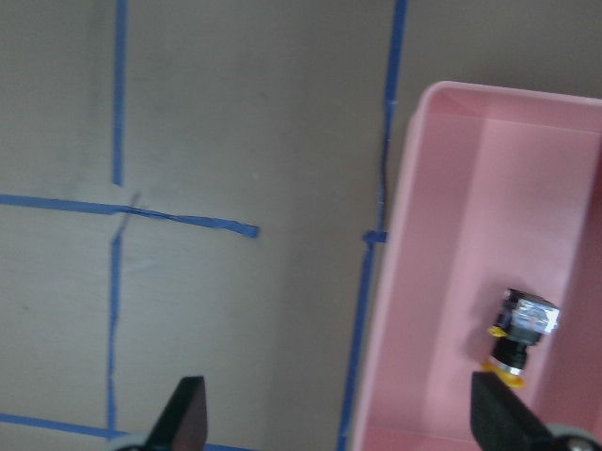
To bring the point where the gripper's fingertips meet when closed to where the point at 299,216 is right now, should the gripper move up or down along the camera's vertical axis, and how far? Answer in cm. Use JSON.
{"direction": "up", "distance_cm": 6.7}

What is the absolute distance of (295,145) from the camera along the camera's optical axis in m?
0.383

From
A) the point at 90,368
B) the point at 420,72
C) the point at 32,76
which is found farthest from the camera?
the point at 90,368

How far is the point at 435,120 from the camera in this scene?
1.204 ft

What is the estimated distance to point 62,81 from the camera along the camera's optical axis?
1.276ft

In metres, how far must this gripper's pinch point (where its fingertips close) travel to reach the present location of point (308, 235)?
0.240

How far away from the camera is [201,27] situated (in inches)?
14.61

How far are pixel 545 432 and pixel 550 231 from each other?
0.308 metres

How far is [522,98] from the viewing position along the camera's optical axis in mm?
294

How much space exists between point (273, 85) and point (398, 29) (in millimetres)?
113

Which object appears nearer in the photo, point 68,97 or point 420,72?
point 420,72

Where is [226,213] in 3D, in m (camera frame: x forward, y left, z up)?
(0.399, 0.069, 0.012)

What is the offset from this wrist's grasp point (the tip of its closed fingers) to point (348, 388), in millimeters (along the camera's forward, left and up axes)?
(257, -32, -97)

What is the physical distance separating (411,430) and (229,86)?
36.1cm

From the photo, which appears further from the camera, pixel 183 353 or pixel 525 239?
pixel 183 353

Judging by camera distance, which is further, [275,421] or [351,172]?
[275,421]

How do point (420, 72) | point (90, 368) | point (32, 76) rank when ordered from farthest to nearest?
1. point (90, 368)
2. point (32, 76)
3. point (420, 72)

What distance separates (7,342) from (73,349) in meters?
0.071

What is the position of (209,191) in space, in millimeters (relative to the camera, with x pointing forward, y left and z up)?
(397, 85, 32)

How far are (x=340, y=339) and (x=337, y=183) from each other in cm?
14.6

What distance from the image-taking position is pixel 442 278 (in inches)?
15.29

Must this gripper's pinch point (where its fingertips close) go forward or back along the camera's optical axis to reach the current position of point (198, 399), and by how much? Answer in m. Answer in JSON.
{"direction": "back", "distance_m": 0.023}

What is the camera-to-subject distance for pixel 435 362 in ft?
1.321

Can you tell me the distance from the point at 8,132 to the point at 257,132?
23.2 cm

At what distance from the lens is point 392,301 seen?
0.395m

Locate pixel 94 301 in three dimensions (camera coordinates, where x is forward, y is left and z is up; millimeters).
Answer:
(424, 202, -72)

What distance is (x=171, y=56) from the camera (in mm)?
377
